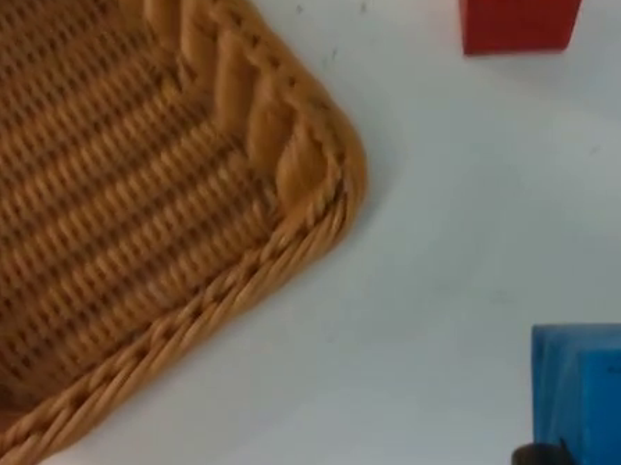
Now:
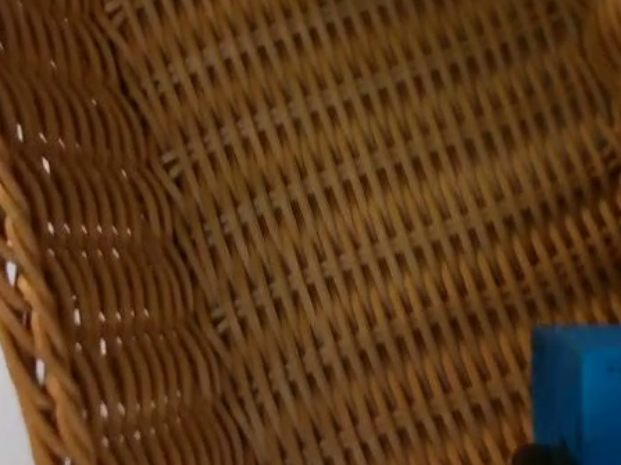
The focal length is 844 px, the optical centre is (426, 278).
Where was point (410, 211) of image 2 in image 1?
[31, 135]
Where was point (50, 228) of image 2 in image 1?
out of view
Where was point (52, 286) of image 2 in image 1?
out of view
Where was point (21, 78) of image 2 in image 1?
out of view
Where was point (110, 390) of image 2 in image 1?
out of view
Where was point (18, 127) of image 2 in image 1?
out of view
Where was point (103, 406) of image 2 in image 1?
out of view
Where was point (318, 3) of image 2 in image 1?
out of view
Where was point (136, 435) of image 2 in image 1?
out of view
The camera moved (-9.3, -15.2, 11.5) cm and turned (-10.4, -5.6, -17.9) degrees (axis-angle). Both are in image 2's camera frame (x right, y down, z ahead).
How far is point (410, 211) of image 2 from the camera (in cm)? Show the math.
In image 1: (31, 135)
Lens distortion: small
With the camera's turn undone = (31, 135) rotated by (10.4, 5.6, 17.9) degrees = (193, -126)
Shift in y = -126 − 211 = -337 px
Pixels from centre = -126 − 278 = -404 px
Depth = (focal length × move down − pixels from centre × move ahead) ÷ shift = (844 × (-15.2) − (-404) × 11.5) ÷ (-337) = (-12828.8 − (-4646)) ÷ (-337) = -8182.8 ÷ (-337) = 24.3 cm
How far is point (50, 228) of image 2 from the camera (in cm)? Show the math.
In image 1: out of view, so can't triangulate
Estimated depth ≈ 20.3 cm
